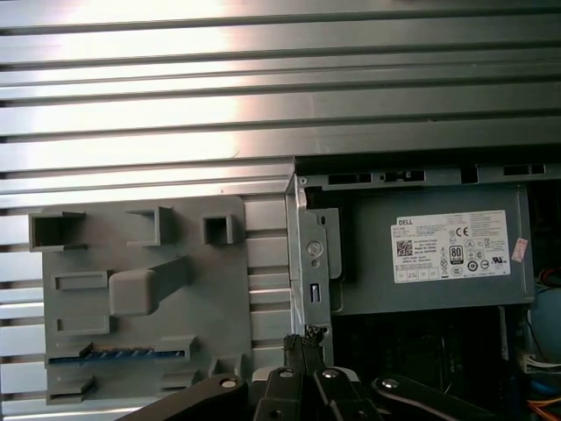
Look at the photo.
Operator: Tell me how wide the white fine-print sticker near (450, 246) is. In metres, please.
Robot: 0.042 m
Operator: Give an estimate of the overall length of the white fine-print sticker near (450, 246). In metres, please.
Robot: 0.077 m
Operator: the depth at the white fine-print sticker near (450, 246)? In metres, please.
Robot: 0.225 m
